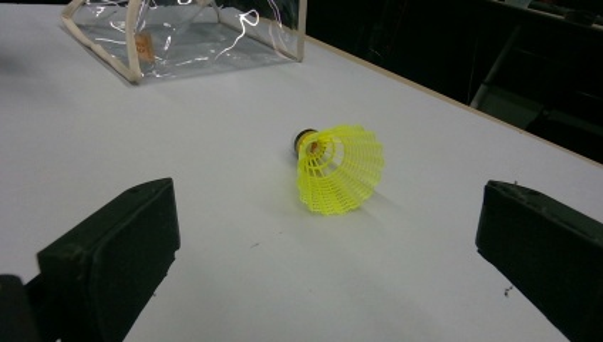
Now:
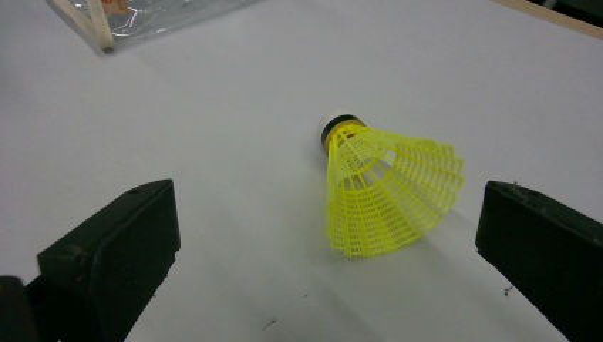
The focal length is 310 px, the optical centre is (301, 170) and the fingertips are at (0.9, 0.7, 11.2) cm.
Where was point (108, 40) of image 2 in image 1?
[137, 76]
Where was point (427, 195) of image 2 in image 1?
[363, 177]
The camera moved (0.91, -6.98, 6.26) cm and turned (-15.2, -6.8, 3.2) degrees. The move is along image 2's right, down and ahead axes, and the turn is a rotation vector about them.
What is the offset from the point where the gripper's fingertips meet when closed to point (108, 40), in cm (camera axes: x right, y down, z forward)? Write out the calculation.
In image 1: (137, 76)
Lens distortion: small
Corrected for the turn = (137, 76) rotated by (15.2, 6.8, -3.2) degrees = (158, -6)
Disparity in x = 158 - 108 = 50 px
Pixels from centre = 158 - 301 = -143 px
Depth = (focal length * move right - pixels from centre * move ahead) / disparity = (310 * 0.91 - (-143) * 6.26) / 50 = (282.1 - (-895.18)) / 50 = 1177.28 / 50 = 23.5 cm
Right of the camera = (x - centre x) * depth / focal length = (108 - 301) * 23.5 / 310 = -14.6 cm
Down from the camera = (y - centre y) * depth / focal length = (40 - 170) * 23.5 / 310 = -9.9 cm
Offset = (right, down, depth) - fingertips = (-14.6, -9.9, 23.5) - (0.9, 0.7, 11.2) = (-15.5, -10.6, 12.3) cm
If I closed now, would that point be between the fingertips? no
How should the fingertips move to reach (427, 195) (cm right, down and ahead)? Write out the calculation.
In image 1: (363, 177)
Lens distortion: small
Corrected for the turn = (363, 177) rotated by (15.2, 6.8, -3.2) degrees = (403, 87)
Disparity in y = 87 - 195 = -108 px
Pixels from centre = 87 - 170 = -83 px
Depth = (focal length * move down - pixels from centre * move ahead) / disparity = (310 * (-6.98) - (-83) * 6.26) / (-108) = (-2163.8 - (-519.58)) / (-108) = -1644.22 / (-108) = 15.2 cm
Right of the camera = (x - centre x) * depth / focal length = (427 - 301) * 15.2 / 310 = 6.2 cm
Down from the camera = (y - centre y) * depth / focal length = (195 - 170) * 15.2 / 310 = 1.2 cm
Offset = (right, down, depth) - fingertips = (6.2, 1.2, 15.2) - (0.9, 0.7, 11.2) = (5.3, 0.5, 4.0) cm
If I closed now, would that point be between the fingertips? no
